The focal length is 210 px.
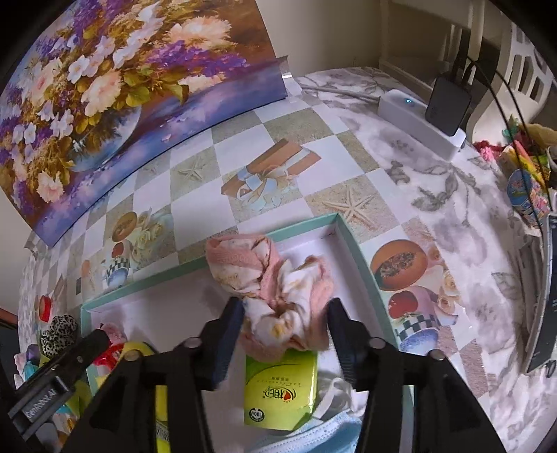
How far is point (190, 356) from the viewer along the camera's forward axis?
0.215ft

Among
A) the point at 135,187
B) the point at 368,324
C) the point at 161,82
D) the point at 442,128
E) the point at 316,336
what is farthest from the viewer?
the point at 135,187

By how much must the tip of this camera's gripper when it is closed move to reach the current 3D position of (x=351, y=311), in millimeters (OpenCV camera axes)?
(50, 12, 17)

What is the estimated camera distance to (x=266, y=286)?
0.12 m

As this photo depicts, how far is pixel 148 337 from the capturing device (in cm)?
16.3

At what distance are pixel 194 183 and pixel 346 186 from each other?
0.16 meters

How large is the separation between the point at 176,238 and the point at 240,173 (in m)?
0.09

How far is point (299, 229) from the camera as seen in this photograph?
15.4cm

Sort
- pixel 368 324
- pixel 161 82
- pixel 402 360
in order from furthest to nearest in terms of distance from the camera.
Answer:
pixel 161 82 > pixel 368 324 > pixel 402 360

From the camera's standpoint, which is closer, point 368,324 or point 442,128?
point 368,324

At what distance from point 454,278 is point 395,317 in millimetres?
67

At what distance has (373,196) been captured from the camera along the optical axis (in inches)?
7.05

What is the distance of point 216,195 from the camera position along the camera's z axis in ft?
0.68

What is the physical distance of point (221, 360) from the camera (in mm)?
72

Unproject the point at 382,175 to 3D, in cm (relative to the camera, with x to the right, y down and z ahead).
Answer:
(9.9, -6.8, 18.5)

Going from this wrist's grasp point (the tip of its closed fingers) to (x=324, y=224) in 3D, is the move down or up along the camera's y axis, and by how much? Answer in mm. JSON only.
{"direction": "up", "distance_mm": 52}

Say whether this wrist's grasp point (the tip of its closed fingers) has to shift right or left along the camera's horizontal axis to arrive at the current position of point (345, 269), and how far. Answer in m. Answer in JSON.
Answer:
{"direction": "right", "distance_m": 0.047}

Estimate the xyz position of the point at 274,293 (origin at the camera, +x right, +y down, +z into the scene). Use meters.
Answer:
(-0.005, 0.028, 0.123)

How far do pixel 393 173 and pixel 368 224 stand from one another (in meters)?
0.07

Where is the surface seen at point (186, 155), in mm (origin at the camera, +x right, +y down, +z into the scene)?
(-126, -118, 245)

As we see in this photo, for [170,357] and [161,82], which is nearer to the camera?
[170,357]

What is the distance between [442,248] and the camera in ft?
0.49

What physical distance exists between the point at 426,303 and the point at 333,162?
157 mm

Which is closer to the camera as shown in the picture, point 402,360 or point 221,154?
point 402,360

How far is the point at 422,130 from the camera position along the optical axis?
18.2 centimetres

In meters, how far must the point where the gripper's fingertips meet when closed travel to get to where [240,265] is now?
0.04

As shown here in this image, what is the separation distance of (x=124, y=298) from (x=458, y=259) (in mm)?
320
